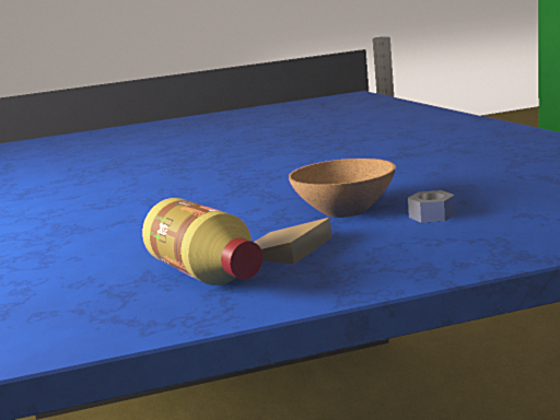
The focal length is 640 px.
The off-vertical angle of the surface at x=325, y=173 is 28°.
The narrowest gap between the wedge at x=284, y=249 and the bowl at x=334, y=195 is 0.033 metres.
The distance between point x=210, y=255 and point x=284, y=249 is 0.081 metres.
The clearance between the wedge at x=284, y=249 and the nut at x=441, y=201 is 0.087 metres.
